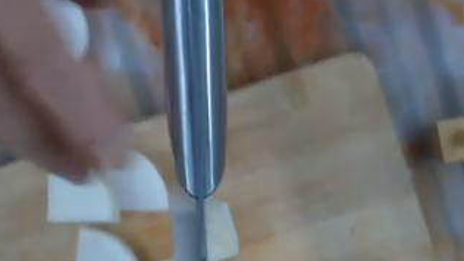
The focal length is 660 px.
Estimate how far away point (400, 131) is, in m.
0.367
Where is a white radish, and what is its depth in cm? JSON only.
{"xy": [137, 184], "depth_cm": 34.3}
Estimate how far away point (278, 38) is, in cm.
36.5
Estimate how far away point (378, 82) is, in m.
0.350
